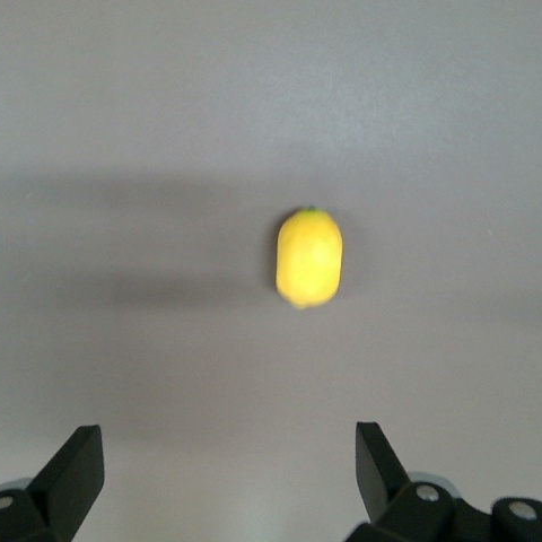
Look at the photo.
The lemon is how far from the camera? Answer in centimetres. That's 36.3 cm.
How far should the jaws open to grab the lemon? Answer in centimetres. About 5.5 cm across.
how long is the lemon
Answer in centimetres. It's about 8.9 cm long.
